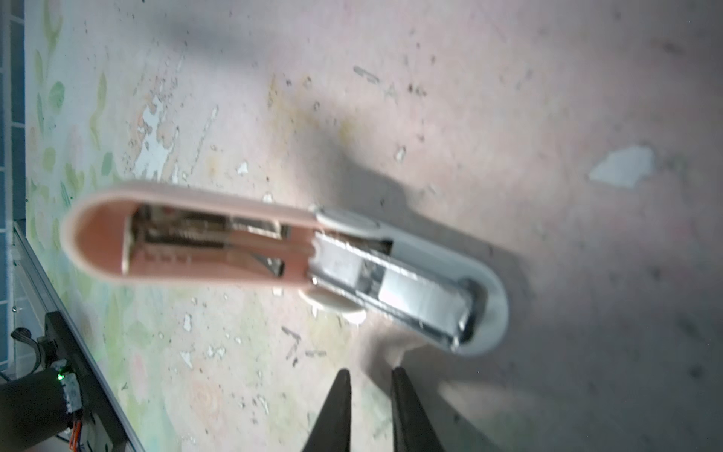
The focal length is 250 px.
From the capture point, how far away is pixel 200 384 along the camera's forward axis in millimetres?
166

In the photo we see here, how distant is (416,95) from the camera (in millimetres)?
86

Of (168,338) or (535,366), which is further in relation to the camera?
(168,338)

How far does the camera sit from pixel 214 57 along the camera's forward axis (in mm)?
135

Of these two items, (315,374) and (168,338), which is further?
(168,338)

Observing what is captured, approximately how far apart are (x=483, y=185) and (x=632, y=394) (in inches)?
2.49

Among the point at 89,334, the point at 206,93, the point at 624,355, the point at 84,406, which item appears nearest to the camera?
the point at 624,355

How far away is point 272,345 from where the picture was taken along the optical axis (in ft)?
0.423

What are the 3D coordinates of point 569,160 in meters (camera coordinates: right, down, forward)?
(0.054, -0.019, 0.068)

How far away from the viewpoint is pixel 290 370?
0.124m

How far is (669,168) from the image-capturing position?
0.195 feet

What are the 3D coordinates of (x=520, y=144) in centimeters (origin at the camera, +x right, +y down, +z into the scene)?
(4.4, -2.5, 7.3)

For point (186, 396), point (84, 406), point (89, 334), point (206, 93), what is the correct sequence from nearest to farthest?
point (206, 93) → point (186, 396) → point (84, 406) → point (89, 334)

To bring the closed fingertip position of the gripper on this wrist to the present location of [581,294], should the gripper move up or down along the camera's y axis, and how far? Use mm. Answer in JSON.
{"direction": "up", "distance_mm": 36}

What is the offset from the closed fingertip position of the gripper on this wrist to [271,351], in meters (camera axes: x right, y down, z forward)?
(-0.048, 0.005, 0.035)

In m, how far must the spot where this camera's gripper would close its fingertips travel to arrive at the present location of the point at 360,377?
0.011

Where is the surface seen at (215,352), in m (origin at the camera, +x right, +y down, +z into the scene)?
(-0.092, 0.066, 0.154)

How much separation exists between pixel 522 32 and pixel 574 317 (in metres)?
0.075

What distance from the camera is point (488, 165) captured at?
0.077 meters

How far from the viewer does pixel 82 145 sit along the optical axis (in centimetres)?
23.5

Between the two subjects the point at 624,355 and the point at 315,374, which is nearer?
the point at 624,355

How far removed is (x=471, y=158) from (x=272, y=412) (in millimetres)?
147

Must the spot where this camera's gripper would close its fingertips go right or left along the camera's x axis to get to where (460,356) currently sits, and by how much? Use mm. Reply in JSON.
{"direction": "right", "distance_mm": 32}

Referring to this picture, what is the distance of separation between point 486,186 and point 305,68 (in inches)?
3.39

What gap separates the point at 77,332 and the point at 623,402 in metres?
0.449

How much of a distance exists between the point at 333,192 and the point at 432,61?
0.055 meters

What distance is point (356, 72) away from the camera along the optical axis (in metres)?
0.096
